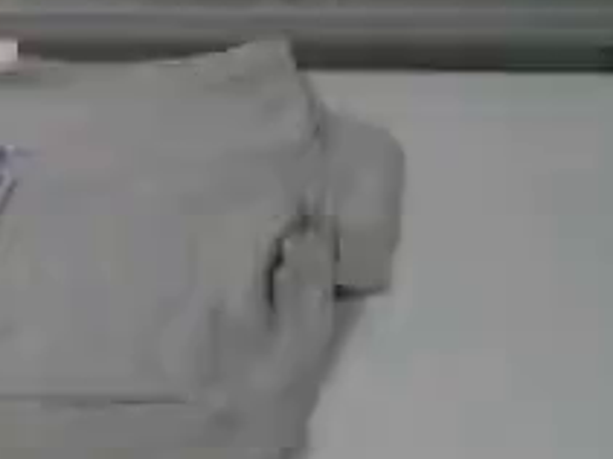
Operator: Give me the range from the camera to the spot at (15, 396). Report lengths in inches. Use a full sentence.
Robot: The spot at (15, 396) sits 11.9 inches from the camera.
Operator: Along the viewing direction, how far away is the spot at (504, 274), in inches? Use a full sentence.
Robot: Judging by eye, the spot at (504, 274) is 16.4 inches from the camera.
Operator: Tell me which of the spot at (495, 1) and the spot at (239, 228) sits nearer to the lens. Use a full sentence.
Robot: Between the spot at (495, 1) and the spot at (239, 228), the one that comes first in depth is the spot at (239, 228).
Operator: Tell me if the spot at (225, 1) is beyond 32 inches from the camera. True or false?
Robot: true
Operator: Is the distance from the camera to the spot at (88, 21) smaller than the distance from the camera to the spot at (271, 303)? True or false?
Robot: false
